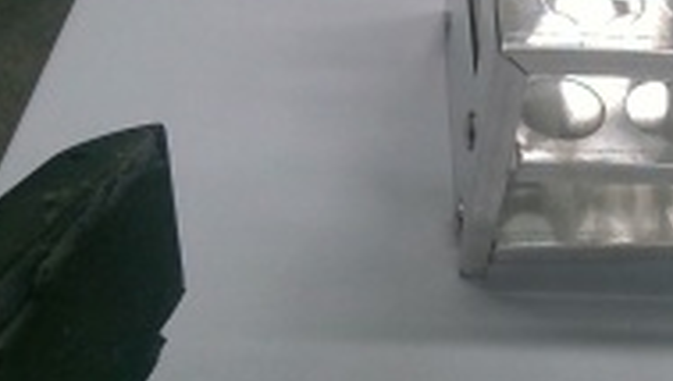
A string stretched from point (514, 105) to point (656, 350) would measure 7.4cm.
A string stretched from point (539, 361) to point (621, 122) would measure 5.6cm.
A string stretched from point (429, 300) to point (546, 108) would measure 5.4cm.
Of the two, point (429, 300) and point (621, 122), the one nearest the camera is point (621, 122).
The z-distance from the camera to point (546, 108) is 15.5cm.
